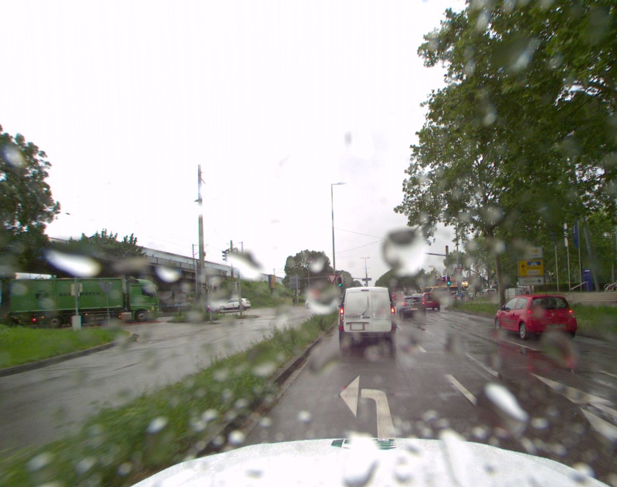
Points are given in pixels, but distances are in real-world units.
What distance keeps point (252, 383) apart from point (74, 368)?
26.4 ft

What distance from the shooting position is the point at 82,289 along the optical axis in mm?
33340

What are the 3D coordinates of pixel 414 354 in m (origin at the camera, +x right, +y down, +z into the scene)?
(2.72, 2.77, 9.34)

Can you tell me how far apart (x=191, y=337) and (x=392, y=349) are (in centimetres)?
1131

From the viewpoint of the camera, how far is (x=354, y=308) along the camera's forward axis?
1093 centimetres

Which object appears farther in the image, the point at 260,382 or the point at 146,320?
the point at 146,320

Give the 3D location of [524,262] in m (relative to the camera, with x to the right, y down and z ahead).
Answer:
(12.71, 1.07, 21.36)

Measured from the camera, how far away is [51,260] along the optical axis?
15.5 m

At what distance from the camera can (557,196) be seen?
16610 millimetres

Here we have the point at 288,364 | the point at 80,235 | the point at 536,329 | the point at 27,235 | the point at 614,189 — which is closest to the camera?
the point at 288,364

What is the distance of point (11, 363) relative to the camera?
38.5 feet

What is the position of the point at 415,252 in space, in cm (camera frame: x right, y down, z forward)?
(1058, 86, 3708)

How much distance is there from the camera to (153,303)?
117 ft

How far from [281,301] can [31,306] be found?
163ft

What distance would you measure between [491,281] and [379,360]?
1479 cm

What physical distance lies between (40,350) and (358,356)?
11216 mm

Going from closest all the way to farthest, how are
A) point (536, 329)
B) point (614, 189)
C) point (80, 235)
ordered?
point (536, 329) → point (614, 189) → point (80, 235)

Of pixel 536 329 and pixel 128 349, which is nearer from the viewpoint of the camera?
pixel 536 329

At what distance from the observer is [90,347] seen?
51.8 feet

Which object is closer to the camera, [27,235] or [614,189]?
[27,235]

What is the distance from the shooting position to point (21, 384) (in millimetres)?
9457

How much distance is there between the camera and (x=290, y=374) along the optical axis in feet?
24.3

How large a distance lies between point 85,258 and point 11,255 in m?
29.4
